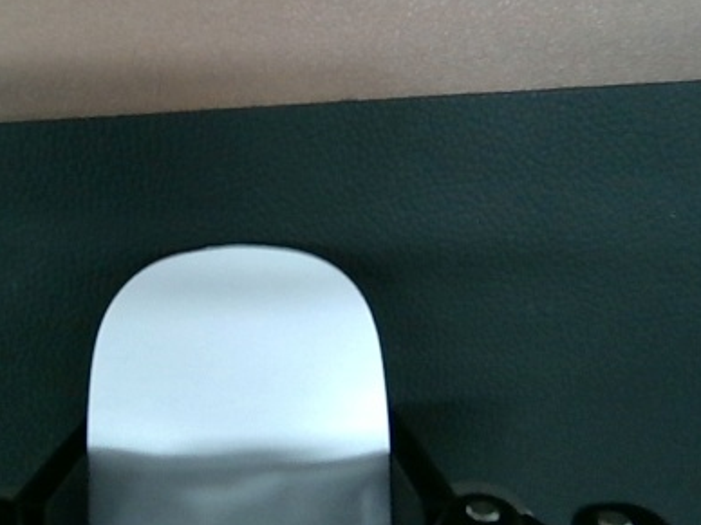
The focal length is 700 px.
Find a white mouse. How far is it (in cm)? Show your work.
Pixel: (239, 428)
Endpoints: (87, 422), (389, 422)
Apparent span = 389 - 87 = 302 px
Real span ~ 5.9 cm
Distance = focal length * real span / apparent span = 700 * 5.9 / 302 = 13.7 cm
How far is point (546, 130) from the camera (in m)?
0.14
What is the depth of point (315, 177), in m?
0.14
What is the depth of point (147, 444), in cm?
13.6
